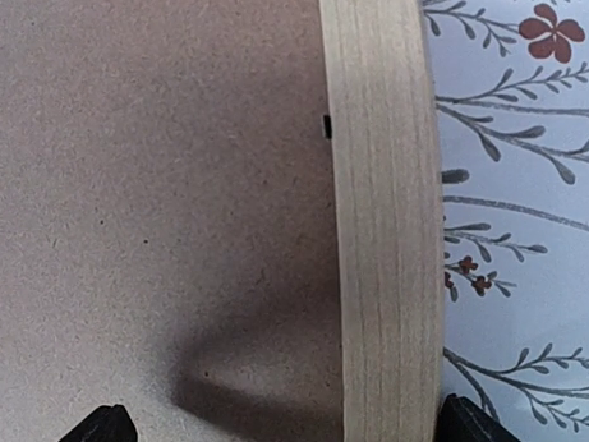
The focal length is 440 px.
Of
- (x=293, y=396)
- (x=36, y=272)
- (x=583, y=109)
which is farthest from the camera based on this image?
(x=36, y=272)

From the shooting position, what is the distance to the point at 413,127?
0.278 feet

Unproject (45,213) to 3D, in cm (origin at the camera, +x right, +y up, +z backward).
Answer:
(-8.1, 0.2, -12.7)

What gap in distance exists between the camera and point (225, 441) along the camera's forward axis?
0.358 ft

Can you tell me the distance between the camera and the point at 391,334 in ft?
0.288

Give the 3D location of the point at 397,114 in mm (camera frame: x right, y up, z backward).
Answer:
(21, 21, -85)

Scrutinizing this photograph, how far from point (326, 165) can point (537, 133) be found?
4.8cm

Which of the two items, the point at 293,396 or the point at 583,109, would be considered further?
the point at 293,396

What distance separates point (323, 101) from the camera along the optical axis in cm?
9.4

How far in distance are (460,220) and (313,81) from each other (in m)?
0.045

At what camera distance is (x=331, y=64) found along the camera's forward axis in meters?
0.090

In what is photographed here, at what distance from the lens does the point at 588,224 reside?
0.082 metres

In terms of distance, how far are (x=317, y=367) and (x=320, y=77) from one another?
0.067 meters

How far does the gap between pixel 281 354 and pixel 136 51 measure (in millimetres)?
90

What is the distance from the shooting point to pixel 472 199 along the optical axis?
9.2 centimetres

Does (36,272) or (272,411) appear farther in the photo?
(36,272)

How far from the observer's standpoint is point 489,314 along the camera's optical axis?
9.2 cm

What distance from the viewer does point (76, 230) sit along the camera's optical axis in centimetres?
12.2

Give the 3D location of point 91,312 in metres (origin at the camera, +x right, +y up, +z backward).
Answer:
(-0.062, -0.028, -0.121)

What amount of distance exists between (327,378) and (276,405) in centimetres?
1.6

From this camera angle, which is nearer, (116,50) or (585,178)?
(585,178)

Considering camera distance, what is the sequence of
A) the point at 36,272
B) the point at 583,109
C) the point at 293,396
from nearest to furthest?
1. the point at 583,109
2. the point at 293,396
3. the point at 36,272

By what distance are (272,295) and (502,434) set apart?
6.0 centimetres
